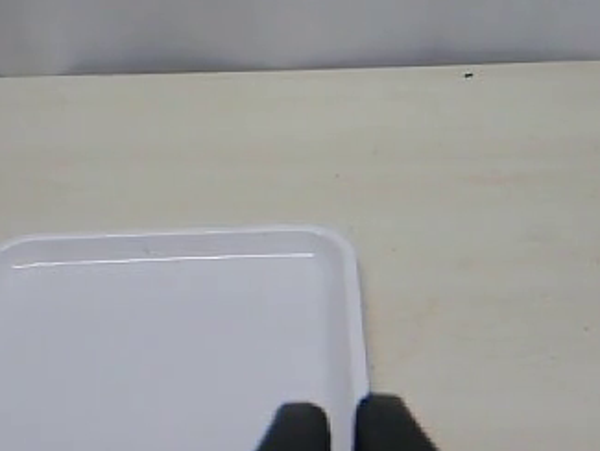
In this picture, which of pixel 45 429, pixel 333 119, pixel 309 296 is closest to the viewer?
pixel 45 429

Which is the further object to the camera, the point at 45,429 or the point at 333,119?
the point at 333,119

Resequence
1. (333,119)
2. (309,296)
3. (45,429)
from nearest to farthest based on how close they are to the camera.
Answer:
(45,429), (309,296), (333,119)

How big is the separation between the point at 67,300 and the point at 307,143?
19.0 cm

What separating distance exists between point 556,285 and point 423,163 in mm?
134

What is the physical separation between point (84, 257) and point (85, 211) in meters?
0.049

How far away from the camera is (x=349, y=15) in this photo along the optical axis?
2.088ft

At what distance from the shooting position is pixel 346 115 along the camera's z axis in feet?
1.933

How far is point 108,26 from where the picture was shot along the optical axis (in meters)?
0.653

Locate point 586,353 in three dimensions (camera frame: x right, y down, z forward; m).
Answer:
(0.121, 0.054, 0.384)

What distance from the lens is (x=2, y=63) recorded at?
0.677 meters

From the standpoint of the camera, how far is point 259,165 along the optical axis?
0.540 meters

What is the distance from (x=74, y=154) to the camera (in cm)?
56.4

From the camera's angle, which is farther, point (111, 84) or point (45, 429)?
point (111, 84)

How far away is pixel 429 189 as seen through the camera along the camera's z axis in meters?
0.505

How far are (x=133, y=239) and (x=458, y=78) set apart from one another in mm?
279

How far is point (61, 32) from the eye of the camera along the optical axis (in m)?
0.657

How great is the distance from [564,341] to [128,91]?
0.371 m

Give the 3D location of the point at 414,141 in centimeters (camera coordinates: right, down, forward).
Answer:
(7.0, -5.1, 55.5)

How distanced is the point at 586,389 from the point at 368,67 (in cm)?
34.9

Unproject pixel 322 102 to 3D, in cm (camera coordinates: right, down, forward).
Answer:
(1.5, -8.2, 61.0)

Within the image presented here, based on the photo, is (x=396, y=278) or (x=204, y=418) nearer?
(x=204, y=418)

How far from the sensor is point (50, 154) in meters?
0.566
